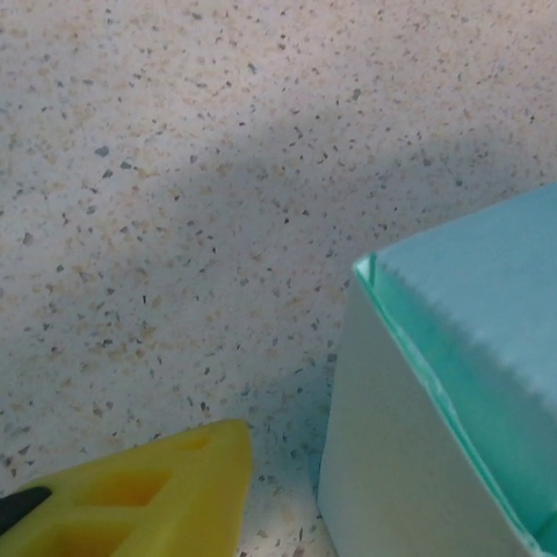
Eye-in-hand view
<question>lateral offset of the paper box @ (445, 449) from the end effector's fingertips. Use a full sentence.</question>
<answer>The lateral shift required before the jaws line up with the paper box @ (445, 449) is 1.3 cm to the right.</answer>
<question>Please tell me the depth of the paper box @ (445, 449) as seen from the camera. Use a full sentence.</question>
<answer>Seen from the camera, the paper box @ (445, 449) lies at a depth of 6.3 cm.</answer>
